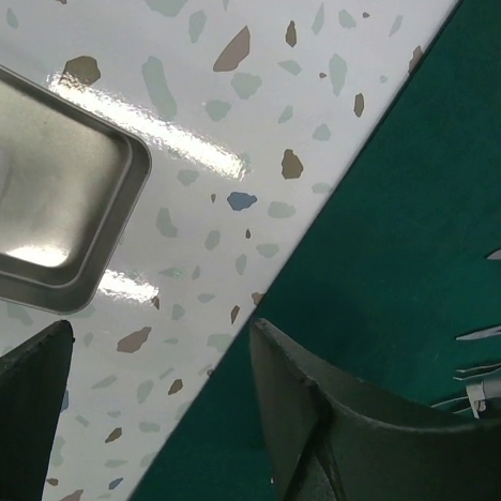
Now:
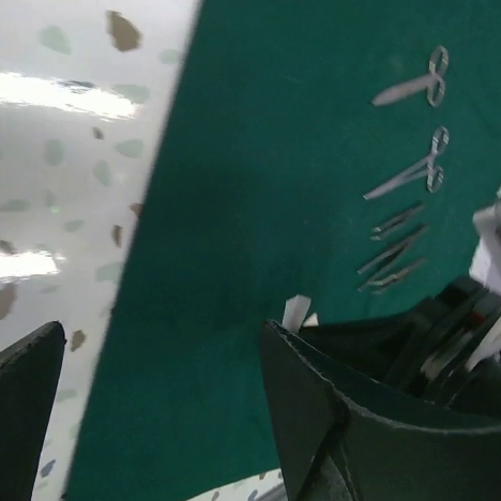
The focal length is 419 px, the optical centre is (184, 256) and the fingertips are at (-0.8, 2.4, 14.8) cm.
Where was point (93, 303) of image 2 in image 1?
[198, 362]
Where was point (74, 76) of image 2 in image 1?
[246, 189]
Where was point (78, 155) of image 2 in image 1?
[228, 247]
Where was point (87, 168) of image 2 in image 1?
[231, 257]
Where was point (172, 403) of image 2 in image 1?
[230, 467]
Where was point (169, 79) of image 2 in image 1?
[314, 205]
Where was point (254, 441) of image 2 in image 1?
out of view
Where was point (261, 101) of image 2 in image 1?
[384, 236]
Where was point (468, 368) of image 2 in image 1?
out of view
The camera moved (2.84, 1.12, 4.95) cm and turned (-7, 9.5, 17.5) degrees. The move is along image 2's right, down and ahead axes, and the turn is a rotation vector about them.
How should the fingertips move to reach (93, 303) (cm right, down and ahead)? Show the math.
In image 1: (198, 362)
Lens distortion: small
Corrected for the turn = (198, 362) rotated by (7, -9.5, -17.5) degrees = (153, 311)
Shift in x = 153 - 93 = 60 px
Pixels from centre = 153 - 184 = -31 px
Depth = (focal length * move right - pixels from centre * move ahead) / shift = (419 * 2.84 - (-31) * 4.95) / 60 = (1189.96 - (-153.45)) / 60 = 1343.41 / 60 = 22.4 cm
Right of the camera = (x - centre x) * depth / focal length = (93 - 184) * 22.4 / 419 = -4.9 cm
Down from the camera = (y - centre y) * depth / focal length = (303 - 256) * 22.4 / 419 = 2.5 cm
Offset = (right, down, depth) - fingertips = (-4.9, 2.5, 22.4) - (-0.8, 2.4, 14.8) = (-4.1, 0.1, 7.6) cm
Between the fingers? no
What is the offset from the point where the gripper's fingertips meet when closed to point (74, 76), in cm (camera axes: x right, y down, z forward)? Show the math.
In image 1: (246, 189)
Lens distortion: small
Corrected for the turn = (246, 189) rotated by (7, -9.5, -17.5) degrees = (146, 131)
Shift in x = 146 - 74 = 72 px
Pixels from centre = 146 - 184 = -38 px
Depth = (focal length * move right - pixels from centre * move ahead) / shift = (419 * 2.84 - (-38) * 4.95) / 72 = (1189.96 - (-188.1)) / 72 = 1378.06 / 72 = 19.1 cm
Right of the camera = (x - centre x) * depth / focal length = (74 - 184) * 19.1 / 419 = -5.0 cm
Down from the camera = (y - centre y) * depth / focal length = (76 - 256) * 19.1 / 419 = -8.2 cm
Offset = (right, down, depth) - fingertips = (-5.0, -8.2, 19.1) - (-0.8, 2.4, 14.8) = (-4.2, -10.6, 4.3) cm
Between the fingers? no
